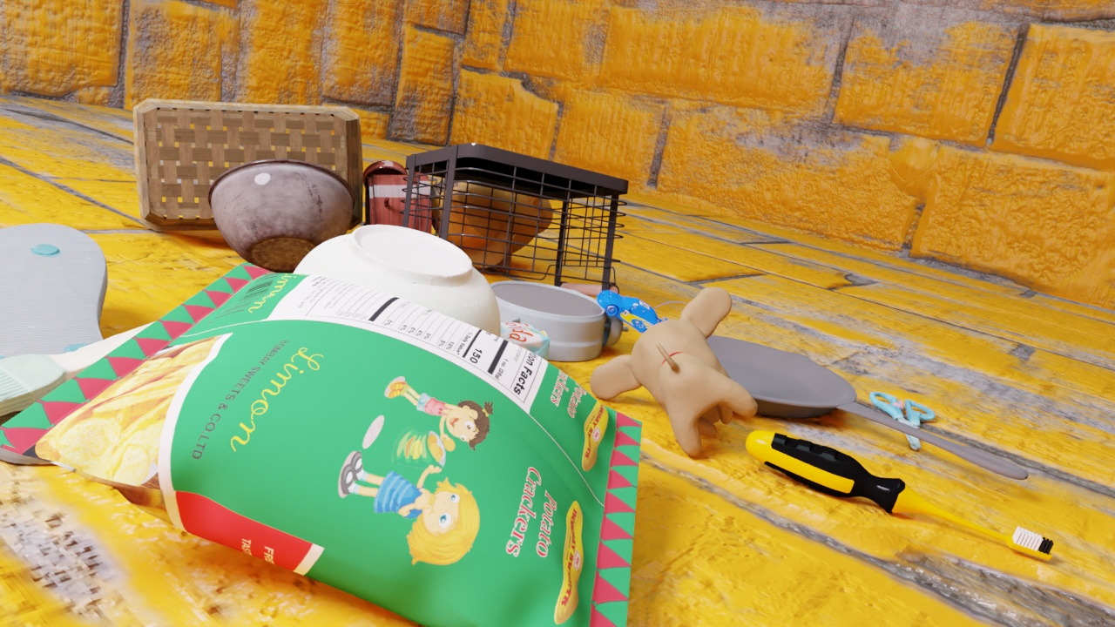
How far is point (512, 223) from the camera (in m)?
0.815
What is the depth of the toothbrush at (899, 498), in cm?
53.0
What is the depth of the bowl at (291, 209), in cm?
82.4
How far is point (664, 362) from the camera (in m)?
0.543
